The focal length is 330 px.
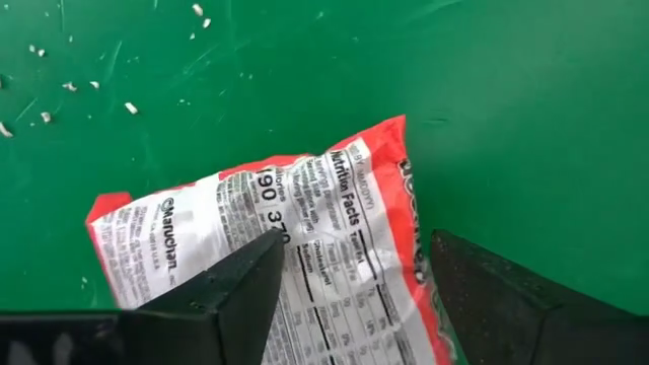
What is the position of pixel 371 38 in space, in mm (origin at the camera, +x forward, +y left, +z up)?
(115, -16, 52)

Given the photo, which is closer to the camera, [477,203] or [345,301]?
[345,301]

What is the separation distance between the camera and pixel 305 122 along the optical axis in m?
0.121

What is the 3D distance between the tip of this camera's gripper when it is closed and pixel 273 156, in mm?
41

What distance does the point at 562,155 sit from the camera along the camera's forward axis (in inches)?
4.63

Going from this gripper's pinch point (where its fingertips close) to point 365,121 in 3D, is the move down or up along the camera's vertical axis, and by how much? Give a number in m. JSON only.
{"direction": "up", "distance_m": 0.042}

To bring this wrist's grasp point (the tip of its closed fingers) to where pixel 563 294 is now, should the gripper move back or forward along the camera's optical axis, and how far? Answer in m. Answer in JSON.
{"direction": "back", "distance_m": 0.046}

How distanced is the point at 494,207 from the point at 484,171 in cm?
1.4

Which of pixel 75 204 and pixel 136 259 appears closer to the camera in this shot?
pixel 136 259

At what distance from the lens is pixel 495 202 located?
0.122 m

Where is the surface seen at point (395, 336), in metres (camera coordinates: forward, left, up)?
(0.100, -0.021, -0.046)

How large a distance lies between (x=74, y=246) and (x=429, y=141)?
0.150 m

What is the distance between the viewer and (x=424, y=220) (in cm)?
12.4

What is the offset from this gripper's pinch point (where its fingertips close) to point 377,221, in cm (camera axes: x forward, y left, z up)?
(-1.2, -0.5, 0.8)

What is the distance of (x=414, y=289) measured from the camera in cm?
9.9

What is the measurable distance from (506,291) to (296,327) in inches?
2.46

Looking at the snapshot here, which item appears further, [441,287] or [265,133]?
[265,133]

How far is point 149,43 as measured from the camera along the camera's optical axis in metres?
0.121

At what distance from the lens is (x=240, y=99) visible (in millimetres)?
122

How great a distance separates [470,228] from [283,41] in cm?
9.8

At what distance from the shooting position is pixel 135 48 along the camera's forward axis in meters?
0.121

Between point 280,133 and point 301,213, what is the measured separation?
37mm

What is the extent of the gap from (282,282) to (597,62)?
130mm

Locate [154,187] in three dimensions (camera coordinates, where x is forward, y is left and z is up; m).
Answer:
(0.130, 0.069, -0.001)

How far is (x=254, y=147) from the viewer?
4.88 inches
